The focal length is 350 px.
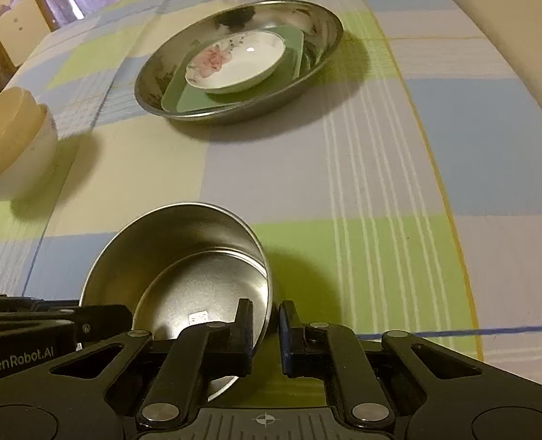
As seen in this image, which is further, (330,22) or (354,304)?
(330,22)

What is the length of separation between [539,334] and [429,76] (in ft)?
0.77

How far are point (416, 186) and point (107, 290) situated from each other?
0.663 ft

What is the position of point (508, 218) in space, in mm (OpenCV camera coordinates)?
(154, -2, 196)

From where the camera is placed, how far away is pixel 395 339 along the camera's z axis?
8.9 cm

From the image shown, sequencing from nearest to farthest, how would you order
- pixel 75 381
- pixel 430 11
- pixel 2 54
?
pixel 75 381 → pixel 430 11 → pixel 2 54

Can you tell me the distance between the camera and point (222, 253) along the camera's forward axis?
19.8 centimetres

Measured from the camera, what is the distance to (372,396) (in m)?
0.06

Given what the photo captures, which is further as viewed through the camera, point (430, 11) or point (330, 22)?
point (430, 11)

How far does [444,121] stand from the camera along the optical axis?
9.94 inches

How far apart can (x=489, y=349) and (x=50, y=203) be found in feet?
1.29

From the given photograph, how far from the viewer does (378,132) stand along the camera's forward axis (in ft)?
0.86

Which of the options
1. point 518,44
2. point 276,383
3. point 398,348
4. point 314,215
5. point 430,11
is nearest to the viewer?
point 398,348

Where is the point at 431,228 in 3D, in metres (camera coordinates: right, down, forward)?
(0.100, 0.005, 0.208)

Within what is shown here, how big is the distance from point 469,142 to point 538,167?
0.06m

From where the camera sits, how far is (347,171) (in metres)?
0.25

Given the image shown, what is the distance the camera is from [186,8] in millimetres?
517

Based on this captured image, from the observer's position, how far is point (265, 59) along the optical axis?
336 millimetres

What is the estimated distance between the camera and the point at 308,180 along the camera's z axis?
25.1 centimetres

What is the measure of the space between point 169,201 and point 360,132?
0.16 metres

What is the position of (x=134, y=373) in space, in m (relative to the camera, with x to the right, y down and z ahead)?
(-0.032, 0.036, 0.074)

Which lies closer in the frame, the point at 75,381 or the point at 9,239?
the point at 75,381

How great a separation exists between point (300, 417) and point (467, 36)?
15.90 inches
